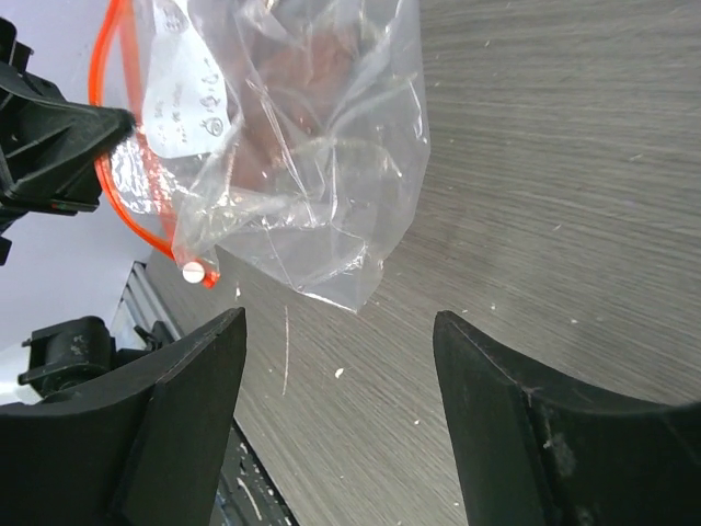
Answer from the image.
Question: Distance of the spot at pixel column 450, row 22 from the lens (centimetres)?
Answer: 33 cm

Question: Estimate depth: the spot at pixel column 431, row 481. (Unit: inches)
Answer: 10 in

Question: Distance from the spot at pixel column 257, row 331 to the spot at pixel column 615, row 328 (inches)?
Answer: 12 in

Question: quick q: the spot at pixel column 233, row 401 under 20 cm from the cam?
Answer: Yep

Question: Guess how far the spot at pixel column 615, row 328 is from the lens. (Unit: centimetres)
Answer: 20 cm

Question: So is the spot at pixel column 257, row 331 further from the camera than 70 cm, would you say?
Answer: Nope

